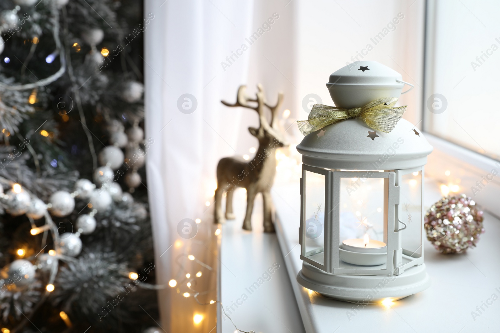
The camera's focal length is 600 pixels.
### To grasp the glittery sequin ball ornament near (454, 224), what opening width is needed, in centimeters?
5.6 cm

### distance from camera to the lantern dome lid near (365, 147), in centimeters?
48.4 cm

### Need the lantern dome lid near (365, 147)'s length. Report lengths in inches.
4.3 in

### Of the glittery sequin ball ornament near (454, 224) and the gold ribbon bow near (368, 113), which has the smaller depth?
the gold ribbon bow

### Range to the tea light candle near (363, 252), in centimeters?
52.1 cm

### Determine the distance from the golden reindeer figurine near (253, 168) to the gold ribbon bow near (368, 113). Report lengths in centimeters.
31.3 cm

